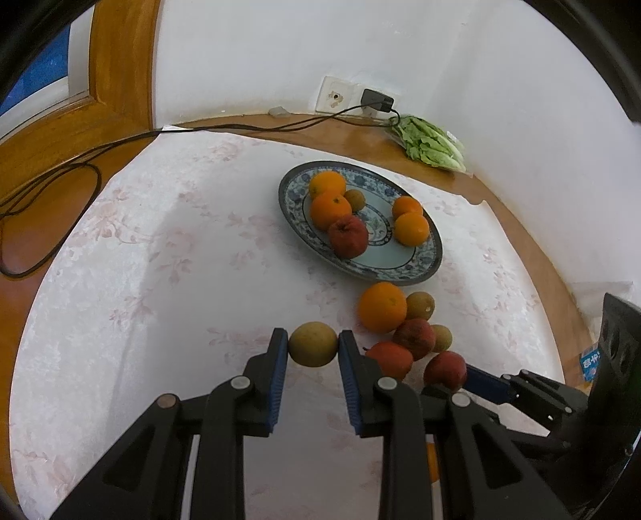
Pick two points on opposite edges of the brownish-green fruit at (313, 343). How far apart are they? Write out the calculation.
Real size ≈ 2.3 cm
Edges: (313, 321), (313, 367)
Apparent size = 367 - 321 = 46 px
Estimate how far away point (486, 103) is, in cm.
43.7
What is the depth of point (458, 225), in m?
0.312
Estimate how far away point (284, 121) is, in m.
0.388
